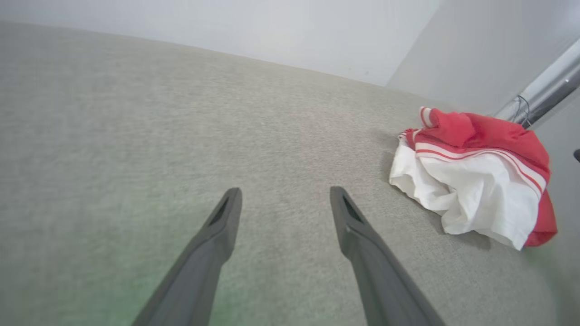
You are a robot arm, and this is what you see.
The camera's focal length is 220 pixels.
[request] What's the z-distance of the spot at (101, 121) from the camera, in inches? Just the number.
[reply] 6.4
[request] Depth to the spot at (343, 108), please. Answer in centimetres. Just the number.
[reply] 29.3
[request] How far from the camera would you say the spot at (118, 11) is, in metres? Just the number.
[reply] 0.332
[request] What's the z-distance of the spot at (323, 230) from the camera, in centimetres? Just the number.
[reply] 16.4
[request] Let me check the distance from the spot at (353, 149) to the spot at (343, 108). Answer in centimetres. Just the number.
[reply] 7.8
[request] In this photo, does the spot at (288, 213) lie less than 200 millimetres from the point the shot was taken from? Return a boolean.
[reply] true
